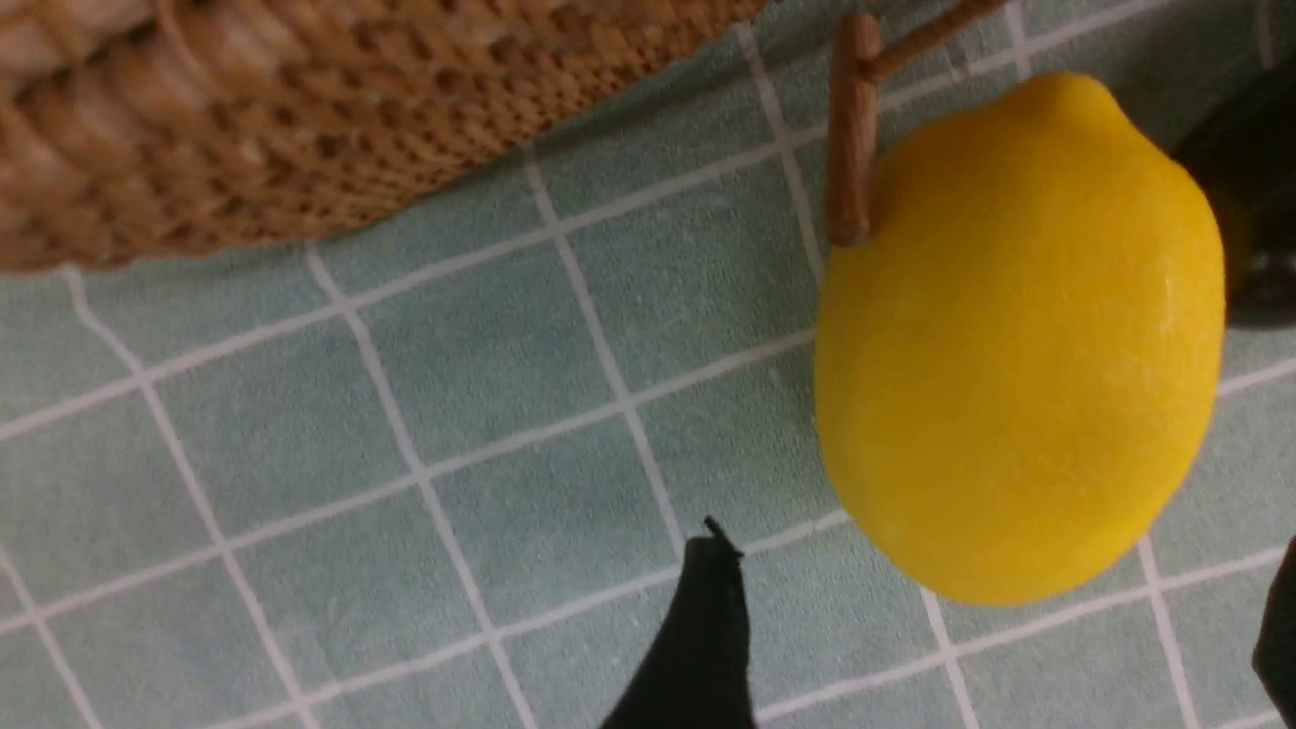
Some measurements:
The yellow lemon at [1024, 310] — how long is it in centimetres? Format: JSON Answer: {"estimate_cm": 8.7}
